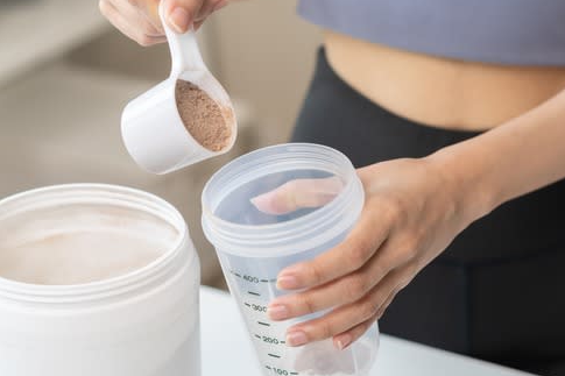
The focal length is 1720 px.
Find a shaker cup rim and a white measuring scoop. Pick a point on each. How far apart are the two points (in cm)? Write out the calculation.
Shaker cup rim: pixel (289, 227), depth: about 90.3 cm
White measuring scoop: pixel (162, 113), depth: about 96.4 cm
Offset across the image: about 9.4 cm
Depth offset = 96.4 - 90.3 = 6.1 cm
Total distance = sqrt(offset across the image^2 + depth offset^2) = sqrt(9.4^2 + 6.1^2) = 11.2 cm
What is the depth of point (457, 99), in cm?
123.4
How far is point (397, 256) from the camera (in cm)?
93.5
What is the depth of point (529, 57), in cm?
120.8
